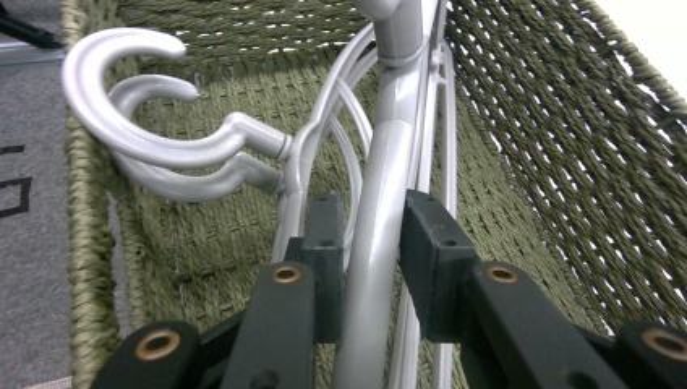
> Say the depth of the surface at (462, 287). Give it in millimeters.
76 mm from the camera.
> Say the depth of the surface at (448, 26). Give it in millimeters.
300 mm from the camera.
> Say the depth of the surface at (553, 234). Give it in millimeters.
250 mm from the camera.
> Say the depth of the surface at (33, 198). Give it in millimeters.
796 mm from the camera.
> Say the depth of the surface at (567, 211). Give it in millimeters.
235 mm from the camera.
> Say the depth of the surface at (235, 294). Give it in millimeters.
205 mm from the camera.
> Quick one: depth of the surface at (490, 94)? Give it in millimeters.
Somewhere near 276 mm.
